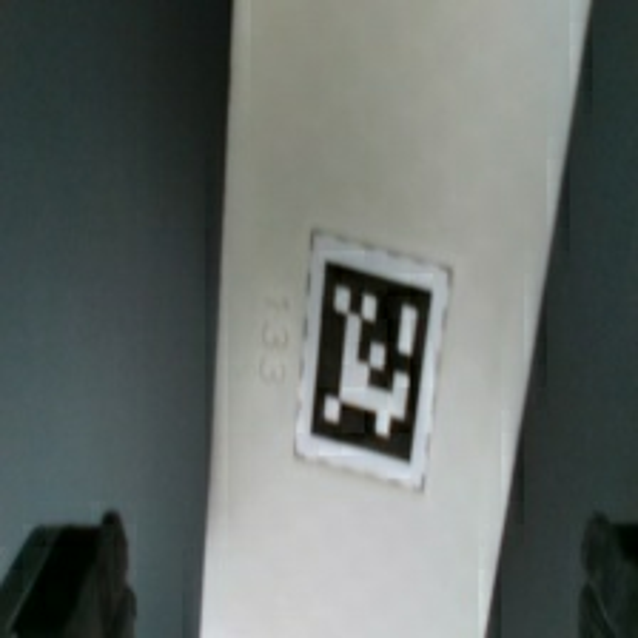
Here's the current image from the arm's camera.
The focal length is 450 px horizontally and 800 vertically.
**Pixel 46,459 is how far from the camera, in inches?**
5in.

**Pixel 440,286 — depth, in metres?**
Looks like 0.08m.

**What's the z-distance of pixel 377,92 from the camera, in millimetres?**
Pixel 377,92 sits about 77mm away.

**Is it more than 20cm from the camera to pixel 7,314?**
no

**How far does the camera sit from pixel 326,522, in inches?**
Looks like 4in.

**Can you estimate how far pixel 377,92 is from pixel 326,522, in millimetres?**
~48mm

